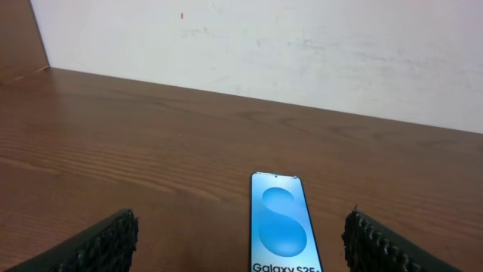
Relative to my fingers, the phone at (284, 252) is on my right.
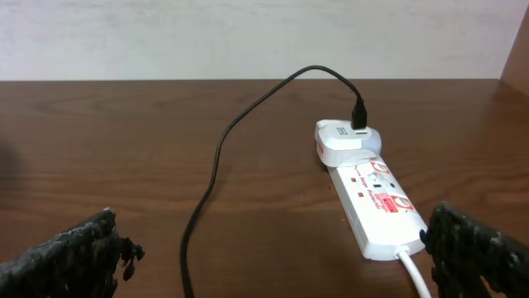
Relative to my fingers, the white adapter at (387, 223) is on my right.
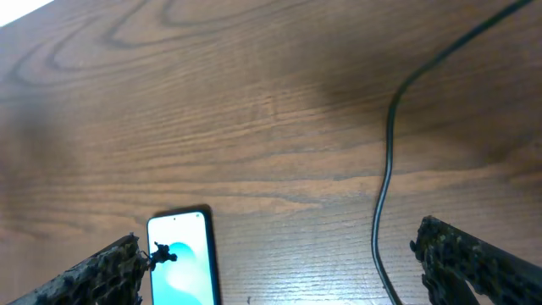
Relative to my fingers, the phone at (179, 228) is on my left.
